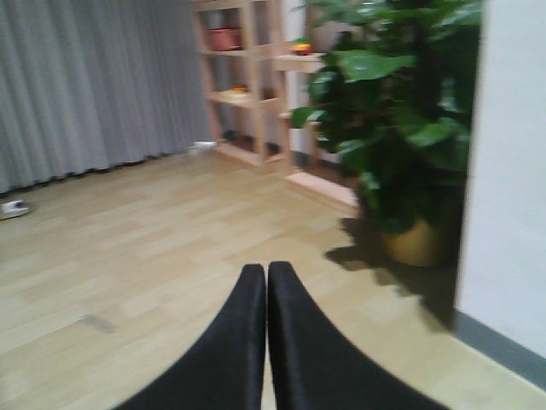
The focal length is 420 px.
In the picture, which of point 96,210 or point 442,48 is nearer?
point 442,48

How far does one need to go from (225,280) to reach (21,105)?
6.663ft

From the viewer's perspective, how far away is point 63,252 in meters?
2.100

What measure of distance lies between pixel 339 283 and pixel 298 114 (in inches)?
25.05

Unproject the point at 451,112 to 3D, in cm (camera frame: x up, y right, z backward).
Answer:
(22.8, 57.8, -132.0)

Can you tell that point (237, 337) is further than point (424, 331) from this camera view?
No

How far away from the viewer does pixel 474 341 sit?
3.855ft

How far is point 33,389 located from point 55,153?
6.476 feet

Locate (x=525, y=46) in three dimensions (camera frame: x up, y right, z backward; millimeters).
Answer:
(324, 604, -994)

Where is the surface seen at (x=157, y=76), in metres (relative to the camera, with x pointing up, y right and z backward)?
(0.835, -0.814, -3.234)

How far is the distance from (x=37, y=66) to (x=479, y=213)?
277.2 cm

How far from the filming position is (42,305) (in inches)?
67.40

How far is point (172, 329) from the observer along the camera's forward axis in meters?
1.379

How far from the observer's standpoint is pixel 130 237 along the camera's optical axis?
86.87 inches

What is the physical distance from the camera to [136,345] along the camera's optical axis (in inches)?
52.51

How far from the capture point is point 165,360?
1257 millimetres

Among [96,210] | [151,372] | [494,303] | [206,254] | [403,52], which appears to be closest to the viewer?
[494,303]

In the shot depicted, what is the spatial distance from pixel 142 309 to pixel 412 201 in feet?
3.399

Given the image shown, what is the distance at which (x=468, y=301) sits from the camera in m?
1.145

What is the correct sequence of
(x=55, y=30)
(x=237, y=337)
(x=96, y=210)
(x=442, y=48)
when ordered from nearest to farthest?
(x=237, y=337) → (x=442, y=48) → (x=96, y=210) → (x=55, y=30)

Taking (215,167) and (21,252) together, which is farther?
(215,167)

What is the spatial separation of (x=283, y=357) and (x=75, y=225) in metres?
2.521

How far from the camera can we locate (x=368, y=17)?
4.811ft
